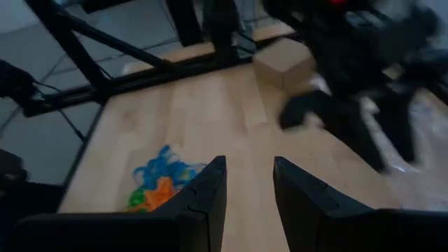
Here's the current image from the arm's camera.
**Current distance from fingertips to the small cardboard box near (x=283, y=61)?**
42.6 cm in a straight line.

